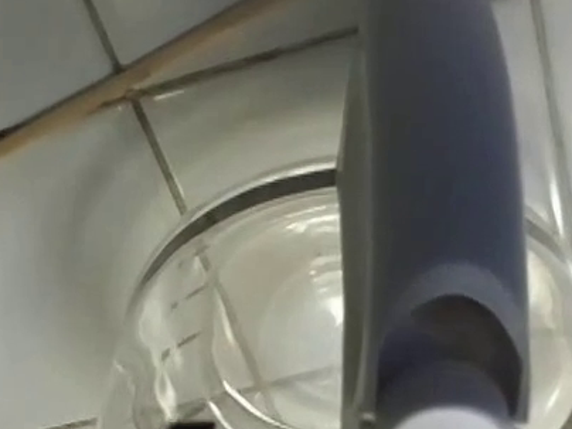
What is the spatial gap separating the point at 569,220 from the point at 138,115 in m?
0.131

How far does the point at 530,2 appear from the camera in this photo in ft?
0.905

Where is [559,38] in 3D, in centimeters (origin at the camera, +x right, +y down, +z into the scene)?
(7.3, -4.6, 28.1)

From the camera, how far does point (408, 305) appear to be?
0.167m

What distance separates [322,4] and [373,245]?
0.116m

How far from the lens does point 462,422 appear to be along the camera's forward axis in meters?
0.159

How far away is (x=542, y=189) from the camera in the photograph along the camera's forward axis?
0.308 metres

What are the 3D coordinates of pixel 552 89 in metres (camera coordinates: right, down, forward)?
(0.073, -0.034, 0.289)

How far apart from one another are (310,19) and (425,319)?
13.3cm

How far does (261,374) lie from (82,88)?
0.380 ft

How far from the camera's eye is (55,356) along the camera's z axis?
1.143ft

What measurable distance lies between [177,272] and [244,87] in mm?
67

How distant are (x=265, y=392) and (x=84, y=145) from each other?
0.109m

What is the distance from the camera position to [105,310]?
33.7cm

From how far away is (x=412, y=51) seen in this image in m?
0.203

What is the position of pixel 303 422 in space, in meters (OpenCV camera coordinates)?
(0.006, 0.074, 0.361)

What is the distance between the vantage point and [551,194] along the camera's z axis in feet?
1.011

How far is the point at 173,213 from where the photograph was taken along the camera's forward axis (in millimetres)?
315

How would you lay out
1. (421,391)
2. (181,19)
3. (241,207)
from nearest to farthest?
(421,391)
(181,19)
(241,207)

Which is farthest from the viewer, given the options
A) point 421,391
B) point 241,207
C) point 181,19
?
point 241,207

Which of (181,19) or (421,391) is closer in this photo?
(421,391)

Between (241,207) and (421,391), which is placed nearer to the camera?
(421,391)
